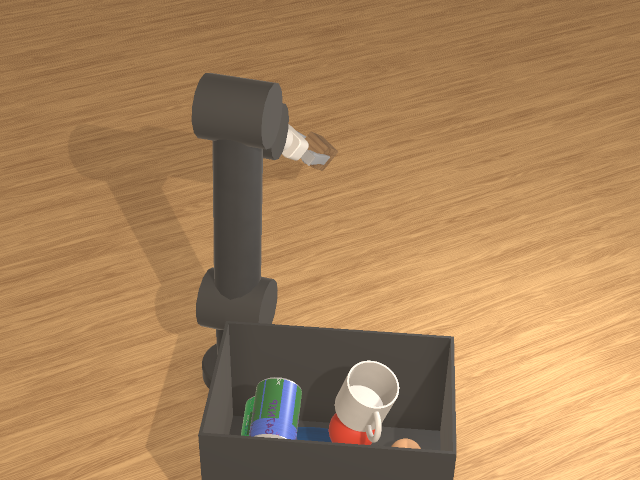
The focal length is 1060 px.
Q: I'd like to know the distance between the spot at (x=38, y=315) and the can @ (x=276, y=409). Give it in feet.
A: 2.3
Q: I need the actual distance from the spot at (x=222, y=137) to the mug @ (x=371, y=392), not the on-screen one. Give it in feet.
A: 1.6
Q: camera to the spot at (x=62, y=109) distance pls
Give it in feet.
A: 9.2
